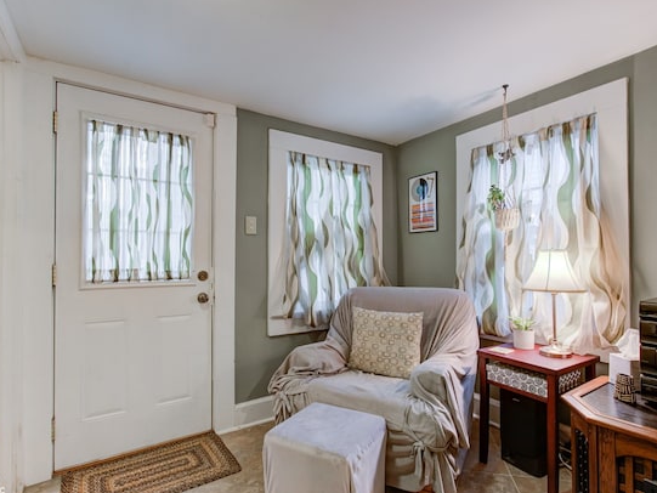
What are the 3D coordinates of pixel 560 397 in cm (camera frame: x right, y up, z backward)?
(112, -73, -174)

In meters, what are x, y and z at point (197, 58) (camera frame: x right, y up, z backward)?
(-0.70, 1.01, -1.99)

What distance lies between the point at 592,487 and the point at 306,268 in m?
2.02

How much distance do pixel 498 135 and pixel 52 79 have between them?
9.01 feet

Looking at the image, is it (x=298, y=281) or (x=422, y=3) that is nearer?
(x=422, y=3)

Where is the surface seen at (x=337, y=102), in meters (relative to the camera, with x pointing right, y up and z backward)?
(0.06, 0.99, -2.52)

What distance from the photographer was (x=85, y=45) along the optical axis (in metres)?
1.88

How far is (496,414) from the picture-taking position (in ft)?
8.23

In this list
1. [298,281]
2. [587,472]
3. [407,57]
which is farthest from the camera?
[298,281]

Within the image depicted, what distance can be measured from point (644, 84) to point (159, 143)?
2755mm

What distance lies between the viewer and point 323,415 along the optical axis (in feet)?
5.79

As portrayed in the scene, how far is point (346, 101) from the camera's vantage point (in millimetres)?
2500

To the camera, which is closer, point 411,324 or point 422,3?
point 422,3

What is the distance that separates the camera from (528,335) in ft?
7.01

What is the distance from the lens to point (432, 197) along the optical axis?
120 inches

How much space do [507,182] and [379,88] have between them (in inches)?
42.2

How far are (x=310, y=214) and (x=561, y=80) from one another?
186cm

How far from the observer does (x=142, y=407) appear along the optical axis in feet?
7.43

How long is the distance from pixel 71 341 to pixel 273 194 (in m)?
1.53

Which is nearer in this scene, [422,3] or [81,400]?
[422,3]

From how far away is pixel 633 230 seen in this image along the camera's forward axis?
1.89m

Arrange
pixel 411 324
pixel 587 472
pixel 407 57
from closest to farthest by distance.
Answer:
pixel 587 472
pixel 407 57
pixel 411 324

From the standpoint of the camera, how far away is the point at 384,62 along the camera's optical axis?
6.53 feet
